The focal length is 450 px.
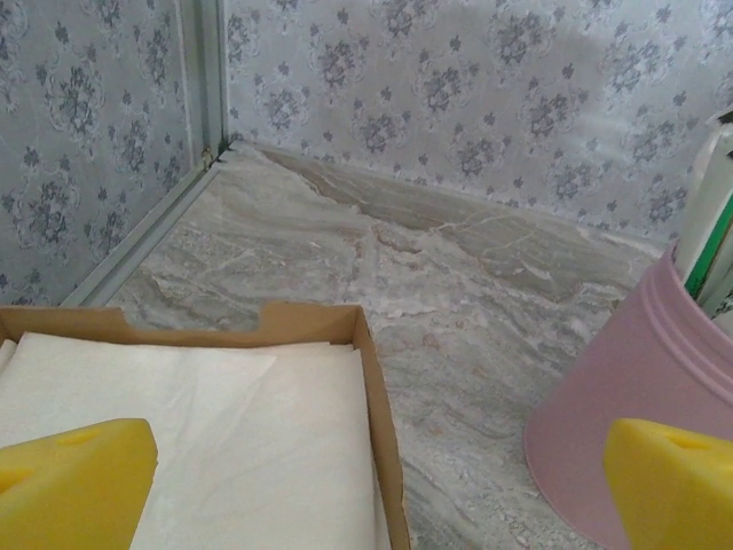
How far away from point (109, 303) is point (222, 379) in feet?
0.42

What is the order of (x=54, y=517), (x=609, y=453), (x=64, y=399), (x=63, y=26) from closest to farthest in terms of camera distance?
(x=54, y=517) → (x=609, y=453) → (x=64, y=399) → (x=63, y=26)

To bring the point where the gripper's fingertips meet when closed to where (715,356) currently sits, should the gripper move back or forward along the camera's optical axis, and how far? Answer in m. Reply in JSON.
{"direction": "forward", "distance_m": 0.078}

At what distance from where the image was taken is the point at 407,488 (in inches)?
10.25

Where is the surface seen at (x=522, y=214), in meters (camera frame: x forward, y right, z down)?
(0.513, 0.172, -0.069)

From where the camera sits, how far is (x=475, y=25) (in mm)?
436

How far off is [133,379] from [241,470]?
0.275 feet

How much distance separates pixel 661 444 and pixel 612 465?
1.7 cm

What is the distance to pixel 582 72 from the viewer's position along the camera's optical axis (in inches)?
17.60

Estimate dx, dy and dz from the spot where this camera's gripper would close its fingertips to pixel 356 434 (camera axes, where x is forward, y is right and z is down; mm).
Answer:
(154, -10, 52)

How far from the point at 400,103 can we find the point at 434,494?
39.5 centimetres

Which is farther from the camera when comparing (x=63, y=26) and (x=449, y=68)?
(x=449, y=68)

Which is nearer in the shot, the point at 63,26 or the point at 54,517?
the point at 54,517

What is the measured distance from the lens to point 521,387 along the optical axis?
330 millimetres

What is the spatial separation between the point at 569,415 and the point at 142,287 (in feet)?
1.00

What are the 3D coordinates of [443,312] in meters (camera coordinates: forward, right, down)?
(0.373, 0.059, 0.030)

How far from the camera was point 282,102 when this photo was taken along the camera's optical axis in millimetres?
517

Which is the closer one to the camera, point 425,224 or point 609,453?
point 609,453

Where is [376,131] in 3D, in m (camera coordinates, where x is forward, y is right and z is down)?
(0.521, 0.005, -0.167)

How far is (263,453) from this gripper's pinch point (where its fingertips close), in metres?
0.16

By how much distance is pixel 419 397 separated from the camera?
30.8cm

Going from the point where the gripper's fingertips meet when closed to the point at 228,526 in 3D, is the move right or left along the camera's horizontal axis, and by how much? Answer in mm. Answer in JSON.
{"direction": "left", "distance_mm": 66}

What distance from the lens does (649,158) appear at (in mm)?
491

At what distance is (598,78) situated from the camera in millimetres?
448

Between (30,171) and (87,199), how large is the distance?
0.219 feet

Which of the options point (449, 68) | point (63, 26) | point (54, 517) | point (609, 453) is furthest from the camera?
point (449, 68)

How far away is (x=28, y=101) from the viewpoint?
0.953ft
